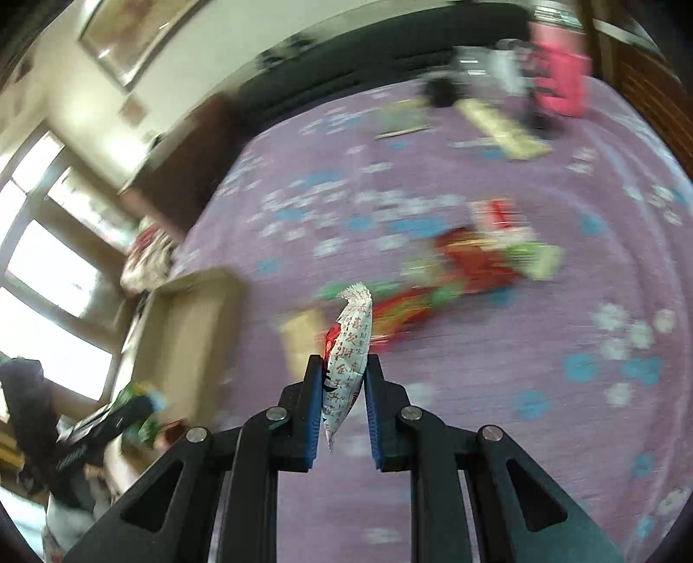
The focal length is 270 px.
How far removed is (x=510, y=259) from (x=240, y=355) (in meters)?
0.280

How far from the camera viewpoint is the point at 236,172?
1.745 ft

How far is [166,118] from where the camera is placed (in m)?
1.485

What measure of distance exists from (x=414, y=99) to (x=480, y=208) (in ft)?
0.970

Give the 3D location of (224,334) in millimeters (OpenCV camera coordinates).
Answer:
(-135, 47, 280)

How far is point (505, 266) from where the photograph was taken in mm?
177

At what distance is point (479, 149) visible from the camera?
0.841 feet

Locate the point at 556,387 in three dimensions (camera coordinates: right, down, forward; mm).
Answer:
(149, 65, 134)

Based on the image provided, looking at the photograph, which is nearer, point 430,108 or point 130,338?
point 430,108

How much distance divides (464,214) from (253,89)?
154.1 cm

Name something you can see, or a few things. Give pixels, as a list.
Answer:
- pink box (559, 82)

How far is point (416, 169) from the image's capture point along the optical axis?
28.4 centimetres

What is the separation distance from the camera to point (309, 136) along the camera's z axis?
0.462m

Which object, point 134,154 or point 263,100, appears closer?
point 263,100

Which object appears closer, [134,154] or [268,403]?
[268,403]

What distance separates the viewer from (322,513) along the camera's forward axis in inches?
6.32

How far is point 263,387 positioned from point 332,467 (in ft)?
0.346

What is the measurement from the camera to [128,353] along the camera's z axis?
2.050 meters
